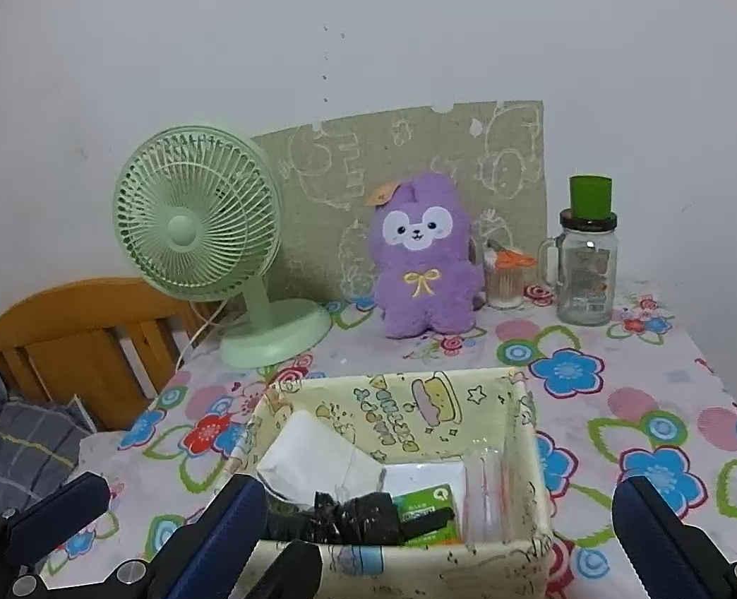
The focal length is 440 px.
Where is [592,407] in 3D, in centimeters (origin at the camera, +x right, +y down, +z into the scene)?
(21.4, 10.1, 36.9)

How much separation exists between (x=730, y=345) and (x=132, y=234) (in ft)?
3.215

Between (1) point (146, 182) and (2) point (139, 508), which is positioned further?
(1) point (146, 182)

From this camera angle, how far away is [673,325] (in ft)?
1.522

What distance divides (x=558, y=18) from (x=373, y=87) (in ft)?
0.916

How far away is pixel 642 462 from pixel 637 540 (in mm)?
281

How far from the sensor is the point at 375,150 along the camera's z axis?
0.609 metres

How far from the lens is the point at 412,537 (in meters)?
0.251

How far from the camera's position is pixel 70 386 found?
90.9 centimetres

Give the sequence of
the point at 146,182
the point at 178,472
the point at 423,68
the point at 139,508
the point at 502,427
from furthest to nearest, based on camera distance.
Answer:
the point at 423,68, the point at 146,182, the point at 178,472, the point at 139,508, the point at 502,427

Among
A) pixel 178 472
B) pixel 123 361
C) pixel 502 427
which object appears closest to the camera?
pixel 502 427

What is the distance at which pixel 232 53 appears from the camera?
571mm

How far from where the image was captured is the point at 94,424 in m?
0.905

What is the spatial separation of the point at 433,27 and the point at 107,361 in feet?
2.924

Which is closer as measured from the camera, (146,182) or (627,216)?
(146,182)

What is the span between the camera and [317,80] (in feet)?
1.891

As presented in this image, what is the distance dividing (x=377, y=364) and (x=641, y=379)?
0.999ft

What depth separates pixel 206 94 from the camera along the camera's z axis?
60.6 cm

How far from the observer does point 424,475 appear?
1.070 ft

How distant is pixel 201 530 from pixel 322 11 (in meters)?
0.644

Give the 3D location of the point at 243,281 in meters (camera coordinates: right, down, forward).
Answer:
(-0.151, -0.024, 0.513)

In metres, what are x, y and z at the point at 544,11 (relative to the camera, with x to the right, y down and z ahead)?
(0.218, -0.410, 0.471)

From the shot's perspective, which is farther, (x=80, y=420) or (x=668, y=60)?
(x=80, y=420)
